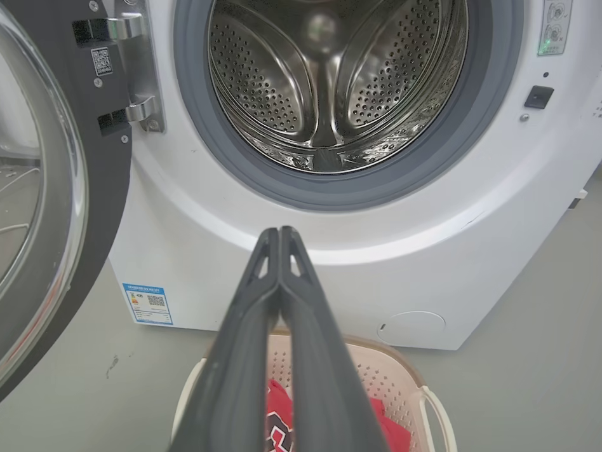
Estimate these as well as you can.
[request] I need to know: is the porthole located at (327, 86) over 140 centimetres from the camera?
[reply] no
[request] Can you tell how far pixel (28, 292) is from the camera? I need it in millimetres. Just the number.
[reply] 212
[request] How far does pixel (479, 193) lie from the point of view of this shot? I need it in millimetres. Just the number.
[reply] 401
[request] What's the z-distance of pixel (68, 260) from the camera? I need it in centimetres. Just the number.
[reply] 19.8
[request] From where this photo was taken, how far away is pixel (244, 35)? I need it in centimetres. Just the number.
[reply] 62.3
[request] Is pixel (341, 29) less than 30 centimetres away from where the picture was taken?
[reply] no
